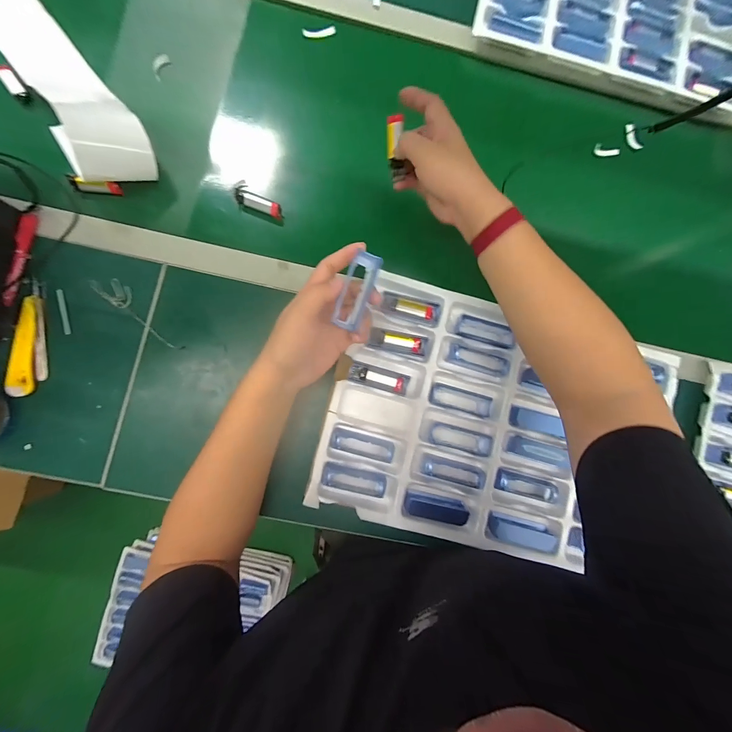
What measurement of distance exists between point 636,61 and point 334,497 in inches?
31.47

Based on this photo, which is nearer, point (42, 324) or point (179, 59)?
point (42, 324)

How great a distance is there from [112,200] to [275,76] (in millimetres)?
311

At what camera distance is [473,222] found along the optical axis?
0.35 m

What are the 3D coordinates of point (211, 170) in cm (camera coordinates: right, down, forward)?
(-22.9, -29.1, 47.7)

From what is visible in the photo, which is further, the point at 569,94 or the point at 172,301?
the point at 569,94

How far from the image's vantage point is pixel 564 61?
0.51 meters

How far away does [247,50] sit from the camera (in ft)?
1.61

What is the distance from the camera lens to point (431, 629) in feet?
0.82

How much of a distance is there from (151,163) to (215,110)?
0.484 ft

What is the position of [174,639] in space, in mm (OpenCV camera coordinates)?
(-149, 213, 250)

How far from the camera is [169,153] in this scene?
0.46 m

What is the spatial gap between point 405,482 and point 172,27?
0.73 metres

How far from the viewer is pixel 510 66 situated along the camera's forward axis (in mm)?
520

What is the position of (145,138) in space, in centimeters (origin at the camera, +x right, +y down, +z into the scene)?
(-28.1, -29.0, 40.9)

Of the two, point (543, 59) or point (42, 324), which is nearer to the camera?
point (42, 324)

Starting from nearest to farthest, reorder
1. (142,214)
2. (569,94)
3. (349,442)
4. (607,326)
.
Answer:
(607,326), (349,442), (142,214), (569,94)

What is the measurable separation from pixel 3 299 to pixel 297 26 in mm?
566

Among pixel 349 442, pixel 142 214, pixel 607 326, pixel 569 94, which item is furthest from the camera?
pixel 569 94

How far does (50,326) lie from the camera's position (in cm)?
41.1

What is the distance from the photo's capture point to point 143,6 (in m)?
0.47

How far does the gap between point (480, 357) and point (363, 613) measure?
32.0 cm

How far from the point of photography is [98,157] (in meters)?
0.38
